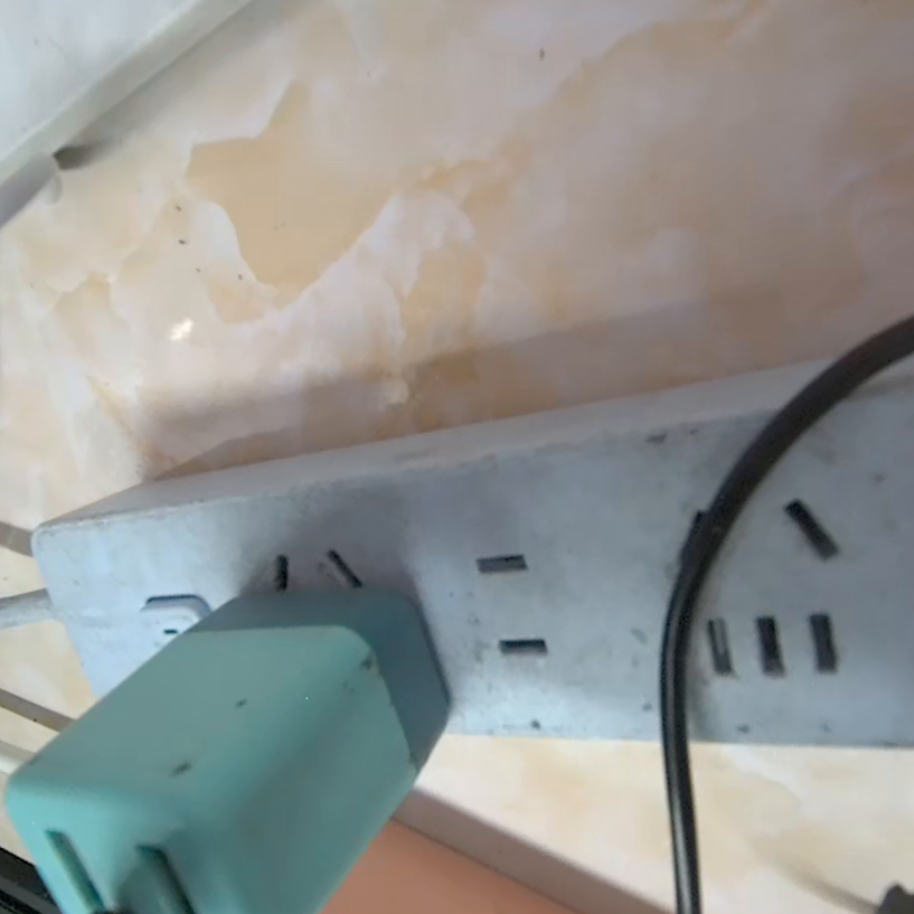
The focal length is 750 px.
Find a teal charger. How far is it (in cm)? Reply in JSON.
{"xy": [211, 794], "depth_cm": 8.4}
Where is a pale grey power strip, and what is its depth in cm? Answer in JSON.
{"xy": [876, 609], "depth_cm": 9.2}
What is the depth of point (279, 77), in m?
0.128
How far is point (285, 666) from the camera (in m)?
0.102
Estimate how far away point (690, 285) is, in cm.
11.4
